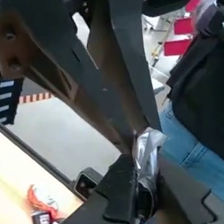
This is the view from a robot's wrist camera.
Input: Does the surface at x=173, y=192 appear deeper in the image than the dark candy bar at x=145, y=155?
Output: nope
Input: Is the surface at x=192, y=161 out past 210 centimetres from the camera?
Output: nope
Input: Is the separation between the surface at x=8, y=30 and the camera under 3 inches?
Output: nope
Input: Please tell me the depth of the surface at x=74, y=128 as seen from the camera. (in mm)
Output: 2199 millimetres
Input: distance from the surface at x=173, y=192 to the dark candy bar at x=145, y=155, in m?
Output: 0.025 metres
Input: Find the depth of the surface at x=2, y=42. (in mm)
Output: 121 millimetres
